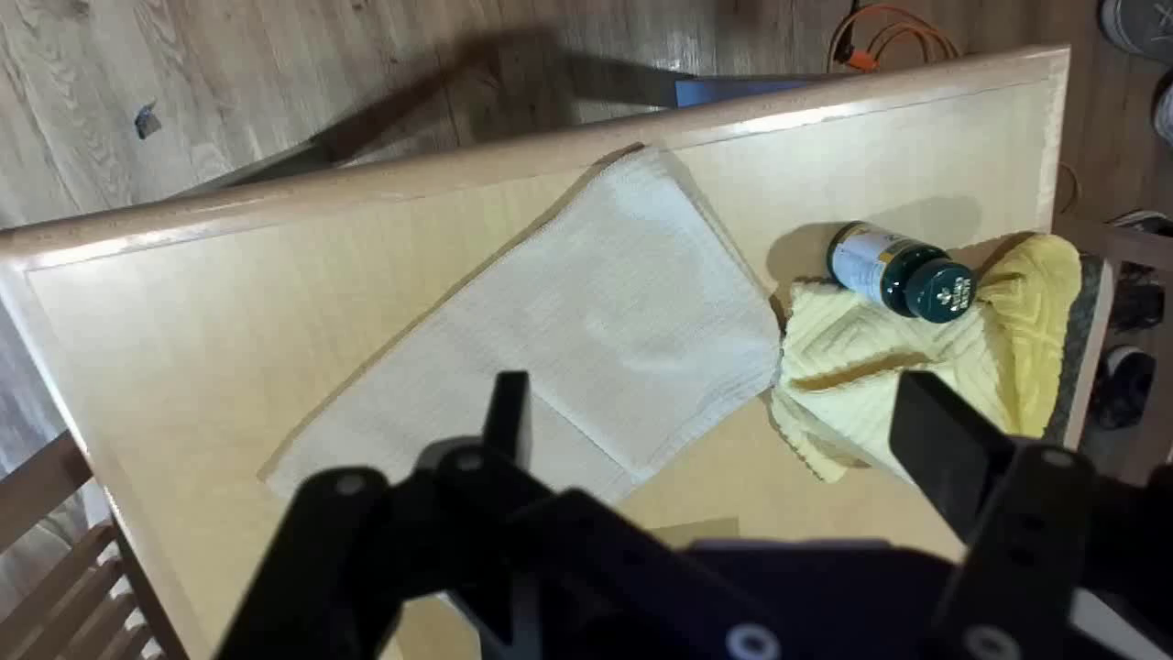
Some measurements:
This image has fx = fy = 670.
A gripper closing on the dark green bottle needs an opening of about 46 mm.
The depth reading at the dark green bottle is 439 mm.
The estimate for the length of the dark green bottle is 107 mm.
